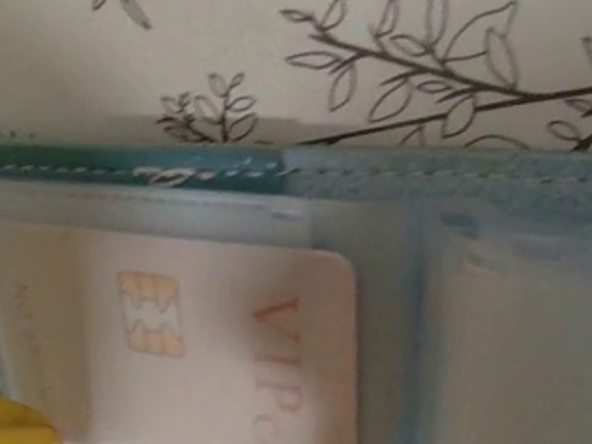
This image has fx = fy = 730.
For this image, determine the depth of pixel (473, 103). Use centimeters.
7.9 cm.
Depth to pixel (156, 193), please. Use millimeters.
90 mm.
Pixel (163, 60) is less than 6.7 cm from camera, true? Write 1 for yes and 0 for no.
0
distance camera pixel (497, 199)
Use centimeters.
7.7 cm.
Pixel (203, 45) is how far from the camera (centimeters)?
8.9 cm.
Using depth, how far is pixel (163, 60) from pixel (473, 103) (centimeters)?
3.7 cm.
